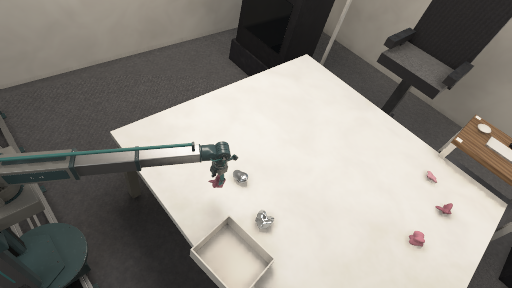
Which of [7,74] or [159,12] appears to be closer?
[7,74]

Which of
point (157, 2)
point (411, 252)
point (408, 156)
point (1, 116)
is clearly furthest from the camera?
point (157, 2)

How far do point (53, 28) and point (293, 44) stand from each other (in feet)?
7.448

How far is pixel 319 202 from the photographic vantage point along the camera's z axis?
1.794 m

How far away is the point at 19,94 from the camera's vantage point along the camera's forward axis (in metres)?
2.747

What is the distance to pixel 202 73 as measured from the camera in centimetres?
348.4

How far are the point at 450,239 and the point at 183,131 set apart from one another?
5.941 ft

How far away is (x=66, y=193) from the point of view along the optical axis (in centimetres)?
224.4

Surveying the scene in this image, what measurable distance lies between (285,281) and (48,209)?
69.59 inches

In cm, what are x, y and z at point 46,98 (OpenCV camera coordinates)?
(-198.1, -43.0, 278.1)

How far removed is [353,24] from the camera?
4.357m

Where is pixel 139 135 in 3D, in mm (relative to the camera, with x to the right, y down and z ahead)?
(-729, -53, 1839)

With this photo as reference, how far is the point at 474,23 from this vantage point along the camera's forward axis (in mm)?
2495

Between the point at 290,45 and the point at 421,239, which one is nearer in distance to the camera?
the point at 421,239

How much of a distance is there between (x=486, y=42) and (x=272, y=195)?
2.309 meters

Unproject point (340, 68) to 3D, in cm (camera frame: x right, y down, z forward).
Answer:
(120.0, -107.2, 417.7)

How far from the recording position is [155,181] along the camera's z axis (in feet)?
5.445

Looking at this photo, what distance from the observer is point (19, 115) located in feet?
8.534

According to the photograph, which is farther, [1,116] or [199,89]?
[199,89]

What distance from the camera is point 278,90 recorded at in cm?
240.9

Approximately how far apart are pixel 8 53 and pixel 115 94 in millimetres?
899

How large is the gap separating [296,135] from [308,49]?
1605 millimetres

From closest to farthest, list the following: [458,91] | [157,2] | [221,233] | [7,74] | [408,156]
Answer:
[221,233] → [408,156] → [7,74] → [157,2] → [458,91]
